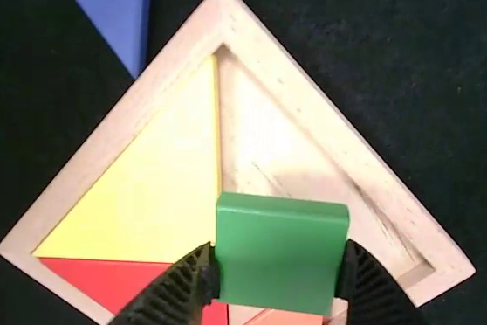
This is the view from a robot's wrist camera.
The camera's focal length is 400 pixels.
[request] A person stands across from the camera looking straight at it. To that person, is the purple-blue triangle located at (118, 26) on the right or left side of the green square?
[reply] right
[request] If this photo were flipped top-to-bottom, which side of the green square would the yellow triangle located at (158, 201) be on: right or left?
[reply] left
